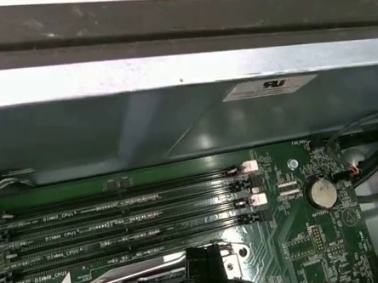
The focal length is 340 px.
Question: Width across the coin battery at (320, 191), please. (Unit: metres)
Answer: 0.022 m

